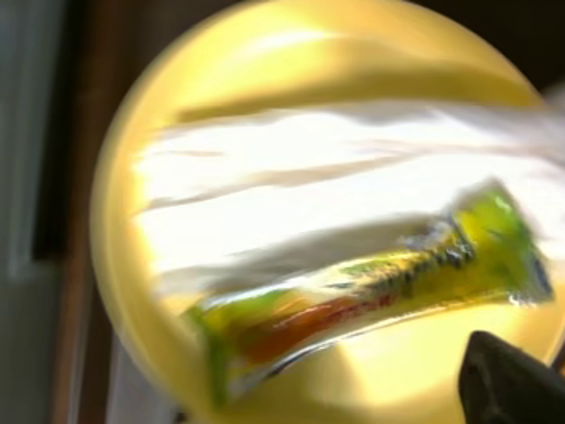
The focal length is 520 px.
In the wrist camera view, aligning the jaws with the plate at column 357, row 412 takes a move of 5.8 cm to the right and 10.2 cm down.
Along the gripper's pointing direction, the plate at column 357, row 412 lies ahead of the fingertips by 8.4 cm.
